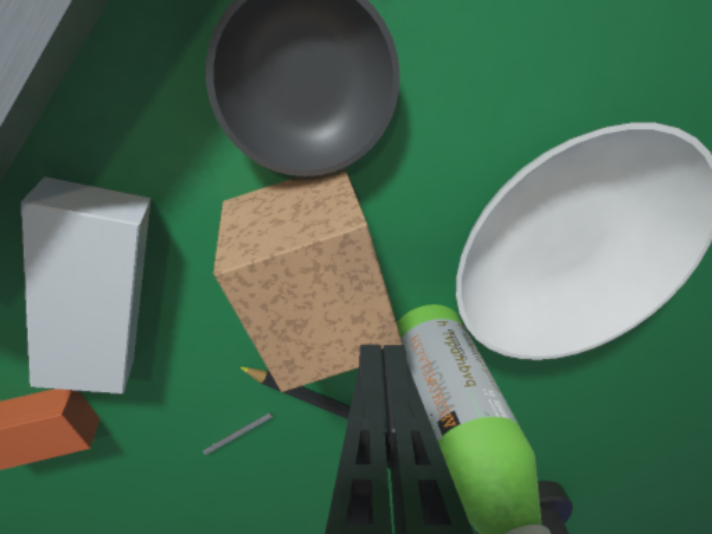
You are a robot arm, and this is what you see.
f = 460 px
Question: Looking at the gripper, is the block at (45, 426) off to its left or its right?
A) right B) left
Answer: B) left

Question: Looking at the gripper, is the block at (82, 284) off to its left or its right?
A) right B) left
Answer: B) left

Question: Looking at the gripper, is the bottle off to its left or its right?
A) right B) left
Answer: A) right

Question: Looking at the gripper, is the box at (303, 277) off to its left or its right?
A) right B) left
Answer: B) left

Question: Looking at the gripper, is the pencil off to its left or its right?
A) right B) left
Answer: B) left

Question: Looking at the gripper, is the driver bit off to its left or its right?
A) left B) right
Answer: A) left

Question: how far do the fingers have to go forward to get to the block at (82, 284)
A) 1.6 inches B) 3.5 inches C) 0.8 inches
Answer: B) 3.5 inches

Question: Quick one: fingertip distance to the bowl at (302, 81)?
A) 12.2 inches B) 2.6 inches C) 5.7 inches
Answer: C) 5.7 inches

